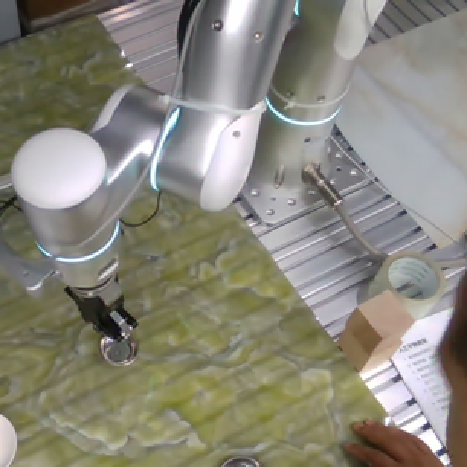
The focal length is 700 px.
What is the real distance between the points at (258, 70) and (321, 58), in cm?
37.4
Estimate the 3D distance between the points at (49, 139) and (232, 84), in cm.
18.4
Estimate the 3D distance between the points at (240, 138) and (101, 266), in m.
0.22
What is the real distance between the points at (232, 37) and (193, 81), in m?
0.06
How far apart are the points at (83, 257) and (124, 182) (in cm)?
10.3
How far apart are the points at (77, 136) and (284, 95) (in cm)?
52.7
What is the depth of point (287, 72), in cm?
105.3
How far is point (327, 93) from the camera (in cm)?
106.2
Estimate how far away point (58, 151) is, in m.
0.66
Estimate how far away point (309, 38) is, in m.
0.99
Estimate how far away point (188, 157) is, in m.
0.72
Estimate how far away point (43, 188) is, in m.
0.66
